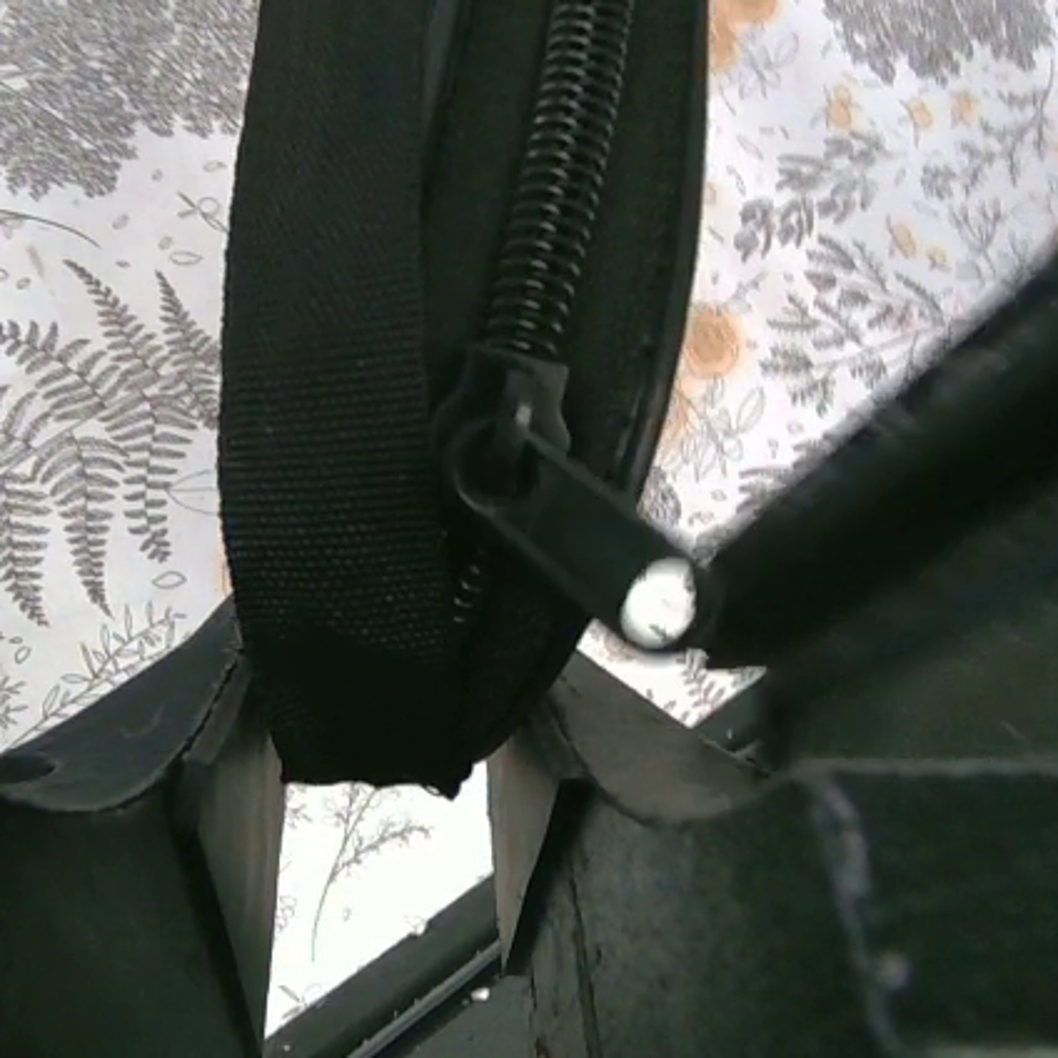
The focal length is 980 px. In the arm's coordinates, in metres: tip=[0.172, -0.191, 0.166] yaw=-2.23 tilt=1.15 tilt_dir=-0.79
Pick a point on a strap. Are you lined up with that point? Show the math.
Strap: pixel (328, 460)
Spot straight below the gripper: (387, 594)
Gap right in the picture ~ -0.025 m
Gap up in the picture ~ 0.001 m
Picture right, in the arm's axes = (cos(yaw), sin(yaw)) = (cos(-2.23), sin(-2.23)) = (-0.612, -0.790)
Picture up, in the arm's axes = (-sin(yaw), cos(yaw)) = (0.790, -0.612)
Move = gap right * picture right + gap up * picture up = -0.025 * (-0.612, -0.790) + 0.001 * (0.790, -0.612) = (0.016, 0.019) m
New position = tip + move = (0.172, -0.191) + (0.016, 0.019) = (0.188, -0.172) m
Distance to move = sqrt(0.016**2 + 0.019**2) = 0.025 m
Lined up (within 0.02 m)? 0.025 >= 0.02, so no
